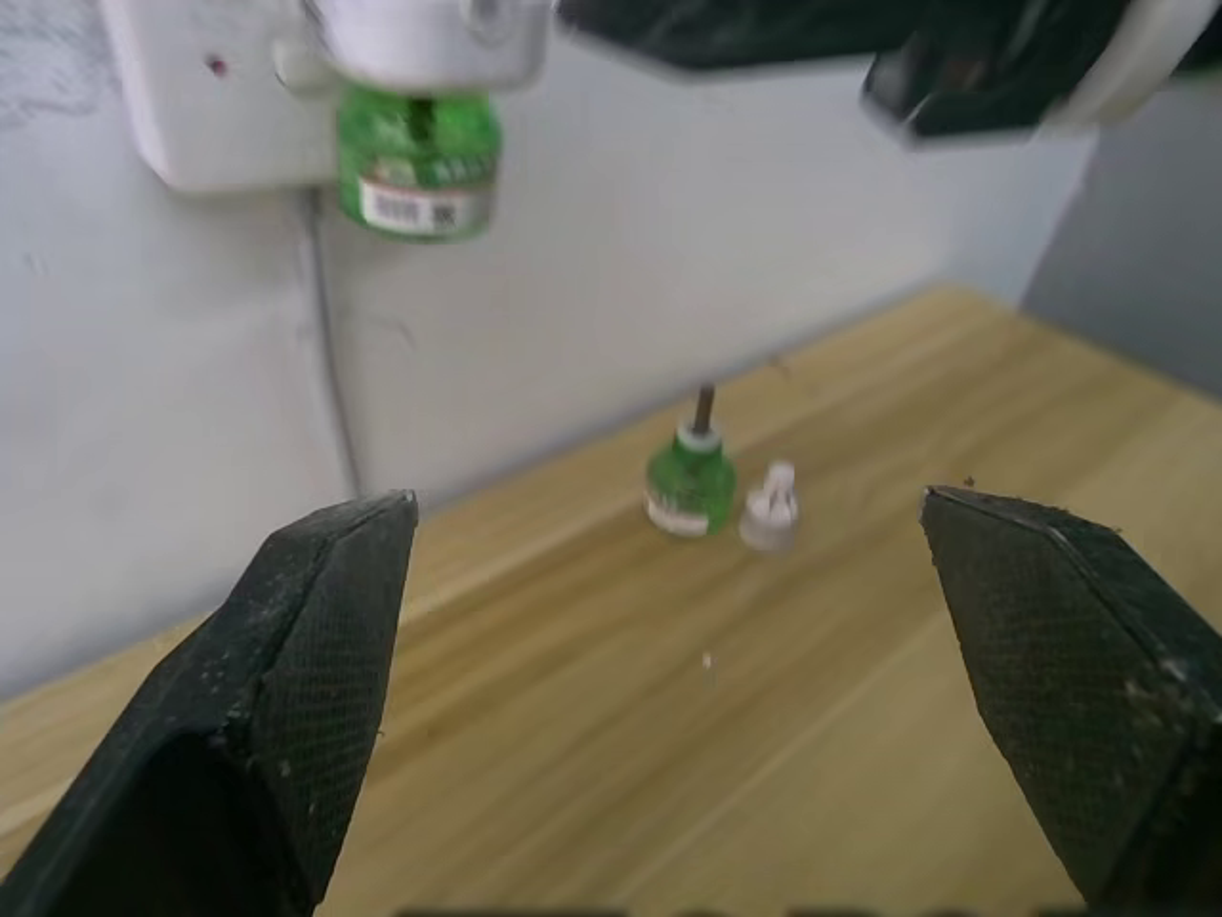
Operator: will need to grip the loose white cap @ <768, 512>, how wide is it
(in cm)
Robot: 2.5
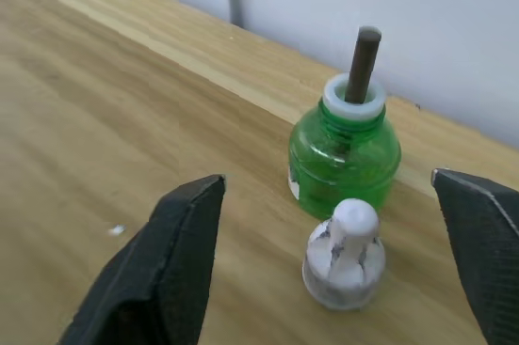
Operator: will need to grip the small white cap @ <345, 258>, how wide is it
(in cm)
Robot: 2.6
